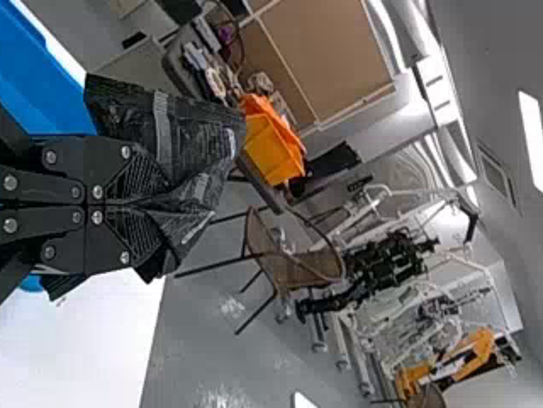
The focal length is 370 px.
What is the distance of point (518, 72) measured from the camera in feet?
10.60

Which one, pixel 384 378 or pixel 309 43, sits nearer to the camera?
pixel 309 43

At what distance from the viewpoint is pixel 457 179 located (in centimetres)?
543.9

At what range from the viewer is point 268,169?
4.939 feet

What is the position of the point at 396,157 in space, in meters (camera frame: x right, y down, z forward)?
(1.783, -0.668, 5.188)

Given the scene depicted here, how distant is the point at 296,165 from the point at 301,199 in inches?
144.55

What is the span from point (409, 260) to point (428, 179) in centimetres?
274.0

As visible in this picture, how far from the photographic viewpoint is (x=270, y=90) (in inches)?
119.67

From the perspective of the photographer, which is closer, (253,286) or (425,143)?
(253,286)

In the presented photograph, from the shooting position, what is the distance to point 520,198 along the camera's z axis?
14.528 ft

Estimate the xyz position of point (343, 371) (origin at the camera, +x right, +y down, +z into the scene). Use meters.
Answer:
(0.733, 1.696, 3.701)

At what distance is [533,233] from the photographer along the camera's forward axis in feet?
15.01

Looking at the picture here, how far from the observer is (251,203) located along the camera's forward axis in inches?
141.25

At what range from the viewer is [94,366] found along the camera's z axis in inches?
16.55

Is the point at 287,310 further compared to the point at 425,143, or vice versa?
the point at 425,143

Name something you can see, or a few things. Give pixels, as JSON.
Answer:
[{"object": "black packet", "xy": [197, 141]}]

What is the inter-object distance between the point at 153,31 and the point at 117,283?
10.152ft

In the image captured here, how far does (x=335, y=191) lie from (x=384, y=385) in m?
2.64
